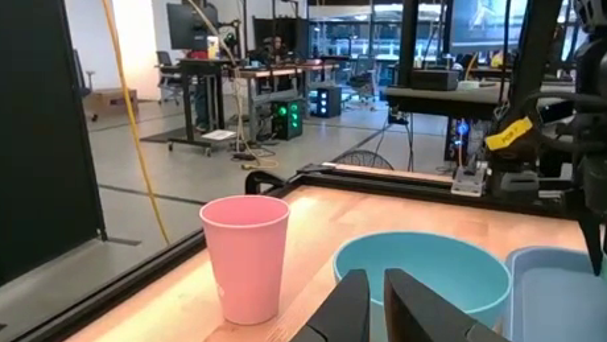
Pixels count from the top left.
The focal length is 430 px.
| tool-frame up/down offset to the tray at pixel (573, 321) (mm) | down 207 |
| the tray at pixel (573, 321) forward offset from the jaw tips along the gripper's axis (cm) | 28 |
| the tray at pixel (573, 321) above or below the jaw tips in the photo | below |
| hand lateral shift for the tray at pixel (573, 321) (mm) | right 241 |
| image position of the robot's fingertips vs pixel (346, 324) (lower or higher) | higher |
